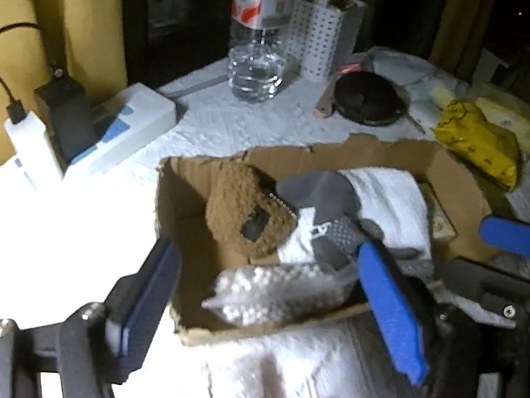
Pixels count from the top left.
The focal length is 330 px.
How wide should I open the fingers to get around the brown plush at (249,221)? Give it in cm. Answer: It's about 6.8 cm across.
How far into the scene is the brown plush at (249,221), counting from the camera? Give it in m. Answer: 0.233 m or so.
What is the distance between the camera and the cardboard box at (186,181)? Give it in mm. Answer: About 247 mm.
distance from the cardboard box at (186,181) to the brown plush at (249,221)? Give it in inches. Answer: That's roughly 2.3 in.
